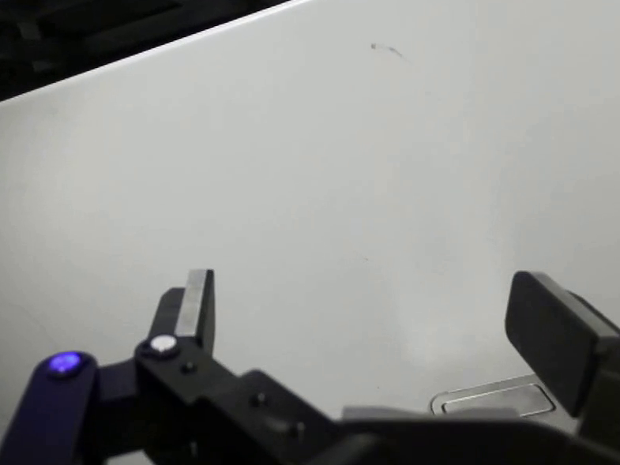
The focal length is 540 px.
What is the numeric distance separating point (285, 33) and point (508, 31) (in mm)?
128

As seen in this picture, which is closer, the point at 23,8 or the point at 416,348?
the point at 416,348

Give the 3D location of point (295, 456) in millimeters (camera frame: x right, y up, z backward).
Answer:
(-2, -33, -81)

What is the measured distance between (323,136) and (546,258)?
163 millimetres

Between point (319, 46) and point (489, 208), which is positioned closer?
point (319, 46)

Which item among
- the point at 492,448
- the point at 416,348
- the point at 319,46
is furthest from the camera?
the point at 416,348

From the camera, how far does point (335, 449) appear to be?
8.1cm

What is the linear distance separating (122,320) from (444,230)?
0.737 feet

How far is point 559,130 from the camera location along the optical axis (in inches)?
13.41

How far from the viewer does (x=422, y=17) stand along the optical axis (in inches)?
12.59

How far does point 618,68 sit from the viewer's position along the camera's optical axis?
1.089ft

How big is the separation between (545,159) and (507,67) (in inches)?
2.39

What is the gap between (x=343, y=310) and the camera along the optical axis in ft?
1.21

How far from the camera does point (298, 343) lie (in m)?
0.38

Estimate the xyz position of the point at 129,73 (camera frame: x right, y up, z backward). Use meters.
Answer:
(-0.111, 0.099, -0.323)

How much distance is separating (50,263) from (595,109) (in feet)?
1.17

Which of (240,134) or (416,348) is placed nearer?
(240,134)

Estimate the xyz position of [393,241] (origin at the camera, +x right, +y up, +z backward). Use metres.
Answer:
(0.053, -0.006, -0.357)

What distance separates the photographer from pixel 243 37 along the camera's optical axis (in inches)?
12.57

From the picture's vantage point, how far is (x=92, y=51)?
1133 mm

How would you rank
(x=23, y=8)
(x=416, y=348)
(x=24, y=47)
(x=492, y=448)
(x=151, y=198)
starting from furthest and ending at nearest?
1. (x=23, y=8)
2. (x=24, y=47)
3. (x=416, y=348)
4. (x=151, y=198)
5. (x=492, y=448)

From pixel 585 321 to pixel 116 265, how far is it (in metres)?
0.30

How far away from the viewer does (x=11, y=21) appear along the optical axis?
101.1 cm
